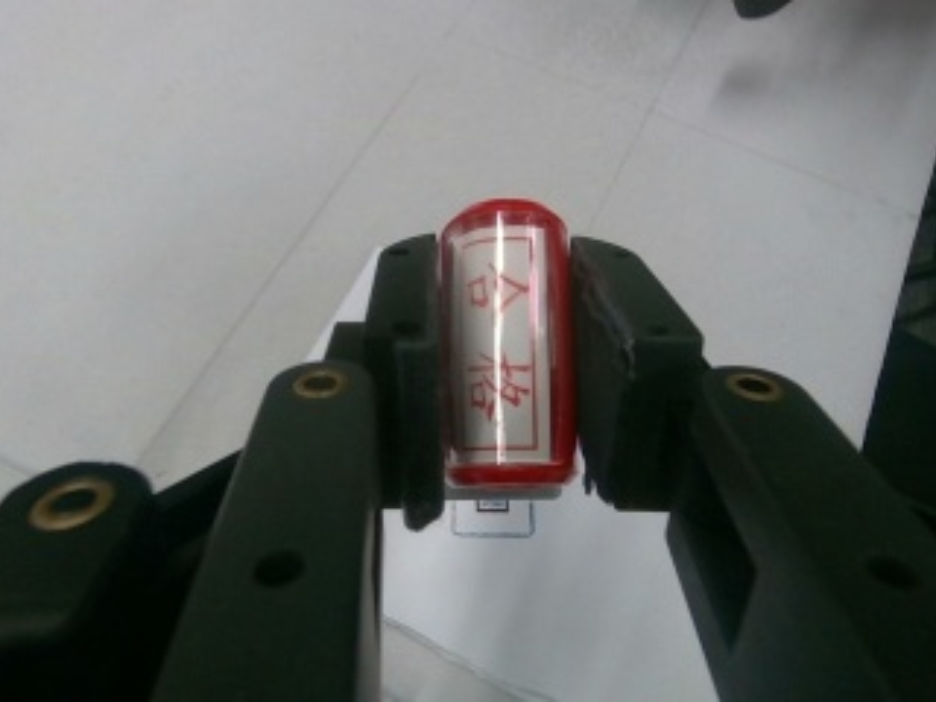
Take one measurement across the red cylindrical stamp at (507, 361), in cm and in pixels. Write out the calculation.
True size ≈ 4.8 cm
Endpoints: (502, 200), (512, 486)
Apparent size = √((512 - 502)² + (486 - 200)²) = 286 px
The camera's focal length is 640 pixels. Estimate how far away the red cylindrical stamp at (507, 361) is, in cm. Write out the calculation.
Distance = focal length · true size / apparent size = 640 · 4.8 / 286 = 10.7 cm
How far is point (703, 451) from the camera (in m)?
0.077
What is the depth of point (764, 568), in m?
0.062
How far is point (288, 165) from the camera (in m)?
0.240
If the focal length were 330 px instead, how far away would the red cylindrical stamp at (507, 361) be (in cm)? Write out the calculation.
Distance = focal length · true size / apparent size = 330 · 4.8 / 286 = 5.5 cm
